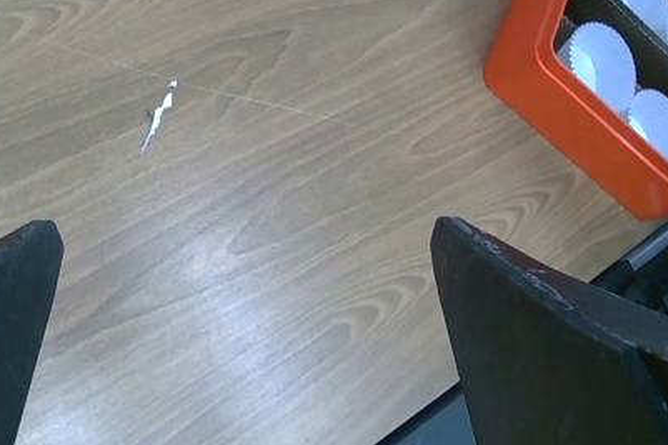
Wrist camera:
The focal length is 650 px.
Q: I need the small white scrap at (x=169, y=100) lined up with the gripper without moving the gripper. Should I move it left or right, as it appears in the image?
A: right
Q: To put the small white scrap at (x=169, y=100) where the orange tray at (x=620, y=164) is, should it go right or left in the photo?
A: right
